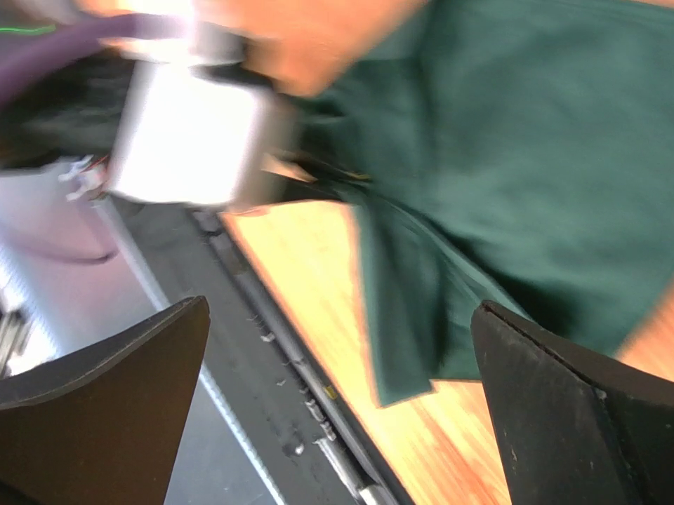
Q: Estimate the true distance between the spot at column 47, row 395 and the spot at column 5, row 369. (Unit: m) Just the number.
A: 1.02
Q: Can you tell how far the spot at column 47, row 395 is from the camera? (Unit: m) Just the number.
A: 0.07
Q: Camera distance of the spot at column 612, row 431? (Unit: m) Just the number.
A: 0.07
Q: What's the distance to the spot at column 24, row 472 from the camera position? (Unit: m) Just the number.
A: 0.06
